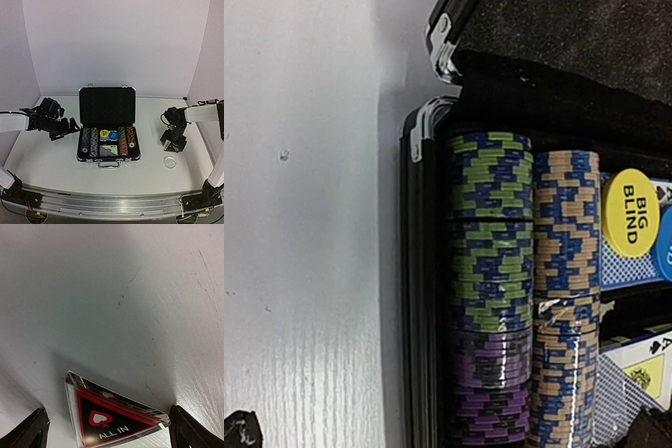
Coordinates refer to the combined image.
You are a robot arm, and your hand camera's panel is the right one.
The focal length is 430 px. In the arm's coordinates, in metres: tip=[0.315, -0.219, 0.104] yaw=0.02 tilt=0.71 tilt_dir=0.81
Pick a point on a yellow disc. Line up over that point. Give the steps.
Yellow disc: pixel (629, 211)
Where the gripper would land: (327, 348)
Offset right in the image ≈ 0.154 m
Offset up in the image ≈ 0.062 m
Image right, in the arm's axes = (cos(yaw), sin(yaw)) = (cos(0.02), sin(0.02)) = (1.000, 0.020)
Image up, in the arm's axes = (-sin(yaw), cos(yaw)) = (-0.020, 1.000)
Move = offset right × image right + offset up × image up = 0.154 × (1.000, 0.020) + 0.062 × (-0.020, 1.000) = (0.153, 0.065) m
Target = tip + move = (0.315, -0.219) + (0.153, 0.065) = (0.468, -0.154) m
Distance to move = √(0.153² + 0.065²) = 0.166 m
Lined up to begin with (within 0.02 m)? 0.166 ≥ 0.02, so no
